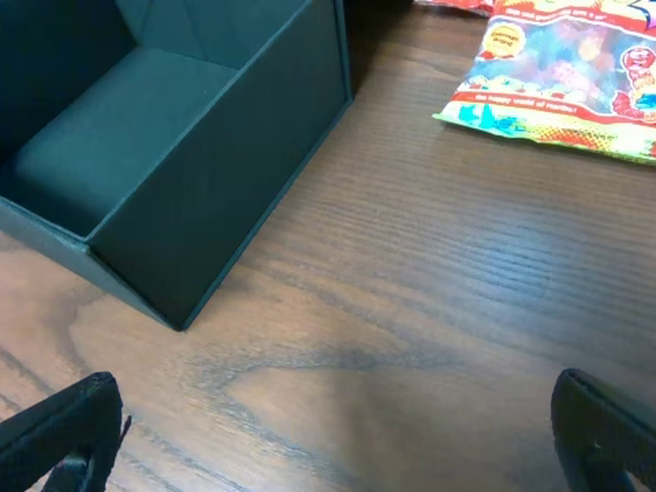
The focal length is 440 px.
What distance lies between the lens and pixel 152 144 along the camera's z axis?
0.292 meters

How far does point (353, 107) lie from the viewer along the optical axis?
0.936 ft

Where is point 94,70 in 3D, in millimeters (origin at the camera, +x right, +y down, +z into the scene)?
(-175, -132, 331)

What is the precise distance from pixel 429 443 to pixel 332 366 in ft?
0.167

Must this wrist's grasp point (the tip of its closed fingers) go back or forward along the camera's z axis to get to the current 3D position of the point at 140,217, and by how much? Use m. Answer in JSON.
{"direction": "forward", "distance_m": 0.071}

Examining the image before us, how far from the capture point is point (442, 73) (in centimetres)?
29.1

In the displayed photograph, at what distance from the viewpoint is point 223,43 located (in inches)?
11.99

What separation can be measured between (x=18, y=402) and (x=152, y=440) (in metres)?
0.074

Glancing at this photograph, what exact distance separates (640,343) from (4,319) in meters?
0.310

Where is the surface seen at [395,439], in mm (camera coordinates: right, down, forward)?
(28, 79, 180)

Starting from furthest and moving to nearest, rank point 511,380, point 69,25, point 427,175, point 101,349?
point 69,25 → point 427,175 → point 101,349 → point 511,380

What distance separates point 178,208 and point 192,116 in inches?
5.62

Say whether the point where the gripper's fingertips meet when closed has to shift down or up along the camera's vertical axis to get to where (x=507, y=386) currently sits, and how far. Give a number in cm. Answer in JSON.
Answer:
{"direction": "down", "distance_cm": 2.4}

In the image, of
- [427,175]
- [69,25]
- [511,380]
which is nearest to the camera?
[511,380]

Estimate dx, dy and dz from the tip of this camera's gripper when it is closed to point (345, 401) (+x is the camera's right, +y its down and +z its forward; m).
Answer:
(0.007, 0.032, 0.096)

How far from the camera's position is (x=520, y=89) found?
0.813 ft

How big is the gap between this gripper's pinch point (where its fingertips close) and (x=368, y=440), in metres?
0.099

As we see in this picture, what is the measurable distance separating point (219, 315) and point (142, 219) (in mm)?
71

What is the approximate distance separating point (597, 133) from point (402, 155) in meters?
0.101

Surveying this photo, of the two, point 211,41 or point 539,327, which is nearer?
point 539,327

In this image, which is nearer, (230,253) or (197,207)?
(197,207)

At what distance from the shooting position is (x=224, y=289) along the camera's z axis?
0.748 feet

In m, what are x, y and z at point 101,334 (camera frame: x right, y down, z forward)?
(-0.115, 0.045, 0.224)

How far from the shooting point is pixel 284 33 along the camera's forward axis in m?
0.202

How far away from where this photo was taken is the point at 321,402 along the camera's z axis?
0.629 ft

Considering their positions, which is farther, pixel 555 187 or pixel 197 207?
pixel 555 187

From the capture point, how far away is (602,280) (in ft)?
0.664
